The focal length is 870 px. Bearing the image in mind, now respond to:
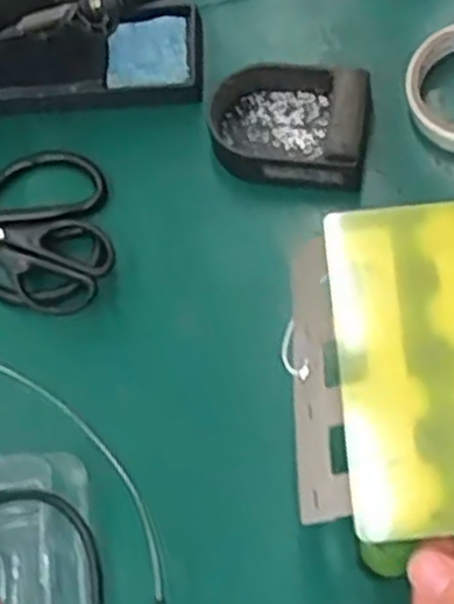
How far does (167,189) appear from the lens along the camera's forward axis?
1.852 feet

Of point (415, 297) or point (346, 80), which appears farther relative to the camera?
point (346, 80)

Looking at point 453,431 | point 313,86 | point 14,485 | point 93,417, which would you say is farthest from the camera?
point 313,86

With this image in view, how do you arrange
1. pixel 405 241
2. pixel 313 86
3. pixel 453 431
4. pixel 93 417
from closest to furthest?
pixel 453 431
pixel 405 241
pixel 93 417
pixel 313 86

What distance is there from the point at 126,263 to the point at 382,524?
0.878ft

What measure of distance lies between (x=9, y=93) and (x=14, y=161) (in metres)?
0.048

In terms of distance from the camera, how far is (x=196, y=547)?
48.4cm

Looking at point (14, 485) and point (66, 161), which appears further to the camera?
point (66, 161)

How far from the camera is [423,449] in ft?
1.098

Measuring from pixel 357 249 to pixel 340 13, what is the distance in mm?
296

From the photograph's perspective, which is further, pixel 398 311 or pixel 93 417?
pixel 93 417

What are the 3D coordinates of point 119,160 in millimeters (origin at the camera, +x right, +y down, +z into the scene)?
(-70, -93, 570)

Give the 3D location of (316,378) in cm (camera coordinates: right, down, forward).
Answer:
(3.7, 3.1, 35.8)

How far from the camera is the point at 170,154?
574 mm

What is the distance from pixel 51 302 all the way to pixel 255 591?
20.2 cm

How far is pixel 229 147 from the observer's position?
558mm

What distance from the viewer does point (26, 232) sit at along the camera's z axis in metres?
0.538

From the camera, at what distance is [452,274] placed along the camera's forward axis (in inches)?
14.23

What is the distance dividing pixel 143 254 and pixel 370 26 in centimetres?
22.8

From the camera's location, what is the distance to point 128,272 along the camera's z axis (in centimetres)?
54.1

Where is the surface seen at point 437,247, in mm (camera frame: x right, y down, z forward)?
(90, -23, 367)

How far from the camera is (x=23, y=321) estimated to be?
0.533 metres

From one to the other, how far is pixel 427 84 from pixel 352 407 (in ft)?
0.995
